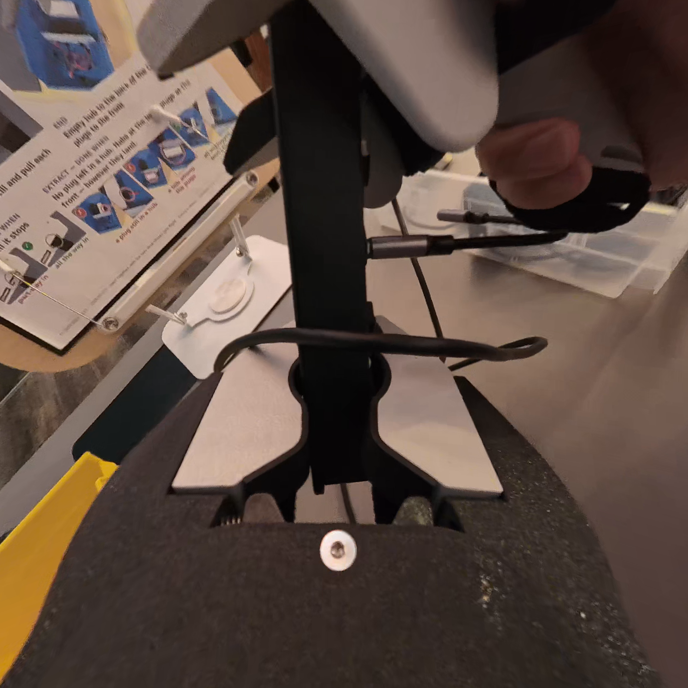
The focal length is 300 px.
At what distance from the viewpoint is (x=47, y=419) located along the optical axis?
1.782 metres

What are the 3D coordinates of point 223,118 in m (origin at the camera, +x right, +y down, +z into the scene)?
(-0.117, -0.217, 0.285)

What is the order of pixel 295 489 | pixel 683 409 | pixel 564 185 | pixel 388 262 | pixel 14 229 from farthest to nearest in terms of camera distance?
pixel 388 262 → pixel 14 229 → pixel 683 409 → pixel 564 185 → pixel 295 489

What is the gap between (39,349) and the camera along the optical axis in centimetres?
25.5

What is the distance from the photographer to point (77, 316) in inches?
10.14

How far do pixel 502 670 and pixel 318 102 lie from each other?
0.363 feet

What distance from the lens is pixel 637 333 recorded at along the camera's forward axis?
0.236 metres

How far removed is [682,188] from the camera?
261 mm

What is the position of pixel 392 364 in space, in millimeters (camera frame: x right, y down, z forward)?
(16, 7, 98)

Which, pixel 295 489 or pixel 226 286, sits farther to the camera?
pixel 226 286

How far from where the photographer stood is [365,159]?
0.120 meters

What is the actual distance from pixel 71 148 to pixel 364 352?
0.313 m

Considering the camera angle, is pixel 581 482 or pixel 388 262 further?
pixel 388 262

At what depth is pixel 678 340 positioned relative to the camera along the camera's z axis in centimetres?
22.4

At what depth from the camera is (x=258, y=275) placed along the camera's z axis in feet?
1.455

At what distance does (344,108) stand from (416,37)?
2.2 cm

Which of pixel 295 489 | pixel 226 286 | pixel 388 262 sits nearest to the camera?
pixel 295 489

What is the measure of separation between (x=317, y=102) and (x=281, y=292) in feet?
1.127

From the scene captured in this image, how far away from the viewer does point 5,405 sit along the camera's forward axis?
206.8cm

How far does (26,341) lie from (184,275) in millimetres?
1930

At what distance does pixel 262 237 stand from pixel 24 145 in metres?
0.288

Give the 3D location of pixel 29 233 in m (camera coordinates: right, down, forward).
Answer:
(-0.251, -0.088, 0.235)

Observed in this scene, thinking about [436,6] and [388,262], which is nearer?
[436,6]
